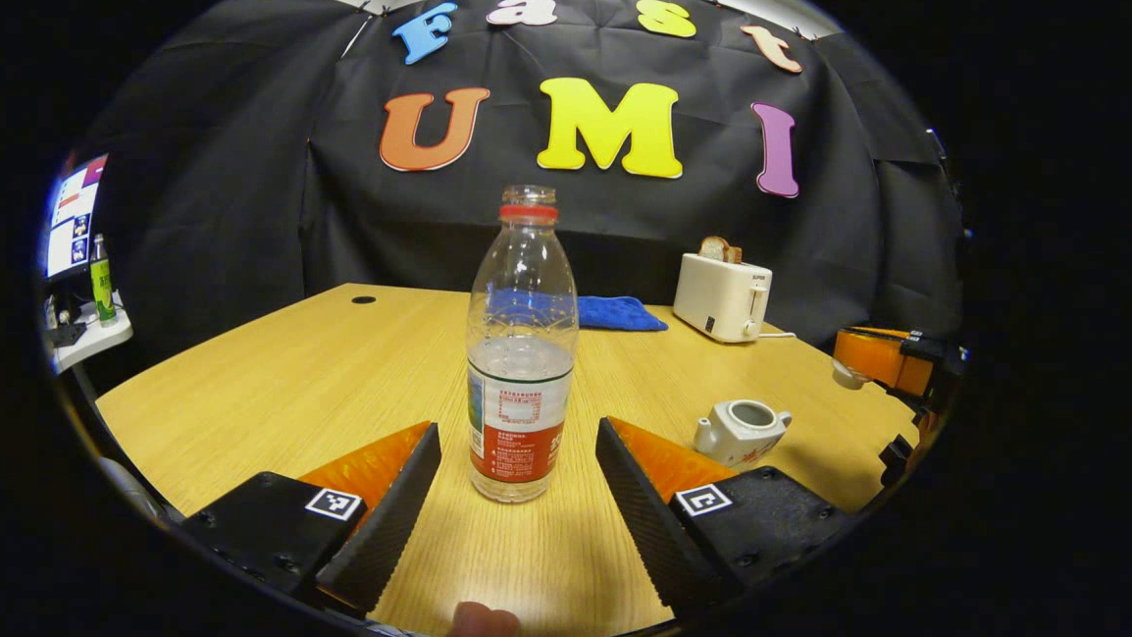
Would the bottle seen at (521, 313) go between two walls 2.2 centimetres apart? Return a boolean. false
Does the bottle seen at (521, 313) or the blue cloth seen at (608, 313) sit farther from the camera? The blue cloth is further away.
